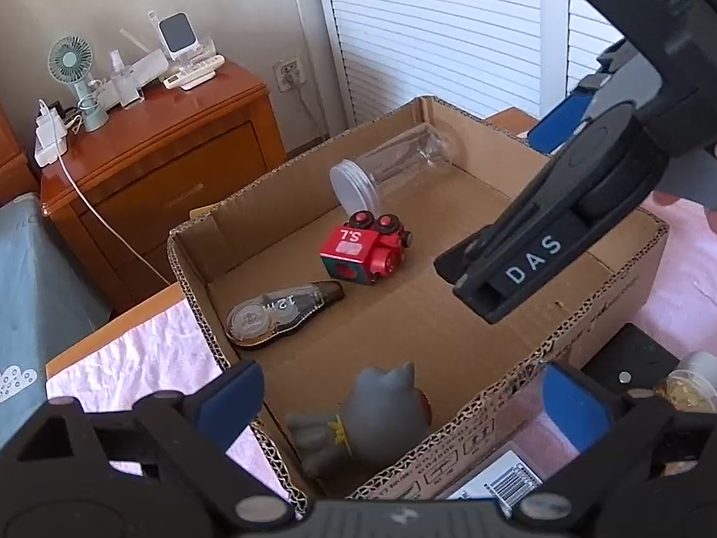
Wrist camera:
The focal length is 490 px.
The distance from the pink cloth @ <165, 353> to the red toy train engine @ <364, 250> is 7 inches.
